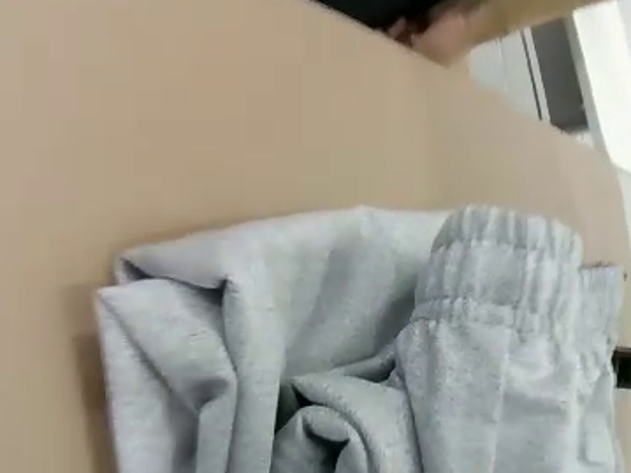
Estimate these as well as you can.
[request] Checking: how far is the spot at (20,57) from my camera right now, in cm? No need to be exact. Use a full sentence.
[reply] The depth of the spot at (20,57) is 15 cm.
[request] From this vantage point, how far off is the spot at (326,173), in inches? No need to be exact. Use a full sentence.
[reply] Looking through the camera, the spot at (326,173) is about 10 in away.
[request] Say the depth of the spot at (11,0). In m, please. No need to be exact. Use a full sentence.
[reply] The distance between the lens and the spot at (11,0) is 0.15 m.
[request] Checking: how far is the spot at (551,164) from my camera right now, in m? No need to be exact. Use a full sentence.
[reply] In this image, the depth of the spot at (551,164) is roughly 0.49 m.
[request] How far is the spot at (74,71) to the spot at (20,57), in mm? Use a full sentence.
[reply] The 3D distance between the spot at (74,71) and the spot at (20,57) comes to 17 mm.
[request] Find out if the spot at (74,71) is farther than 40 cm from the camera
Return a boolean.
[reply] False
